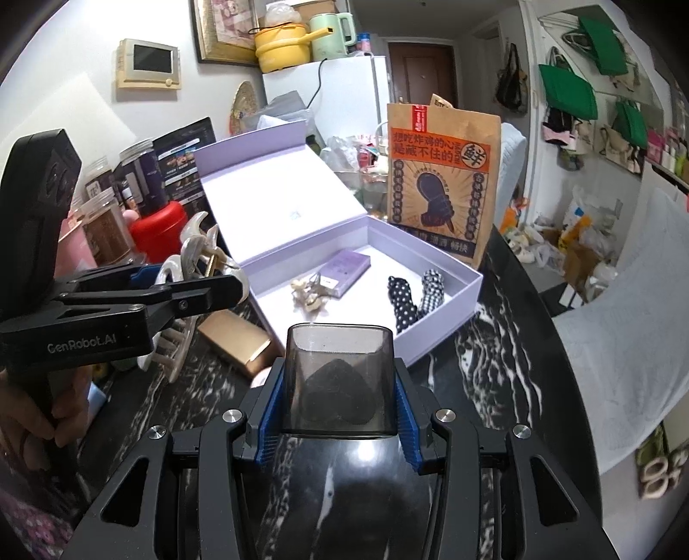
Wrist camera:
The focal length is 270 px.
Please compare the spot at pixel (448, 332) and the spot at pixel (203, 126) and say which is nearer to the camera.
The spot at pixel (448, 332)

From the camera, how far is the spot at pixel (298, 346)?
10.8 cm

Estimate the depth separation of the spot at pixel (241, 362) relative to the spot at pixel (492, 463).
17.8 cm

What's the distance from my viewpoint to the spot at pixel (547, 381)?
20.4 cm

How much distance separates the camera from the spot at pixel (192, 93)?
52.7 cm

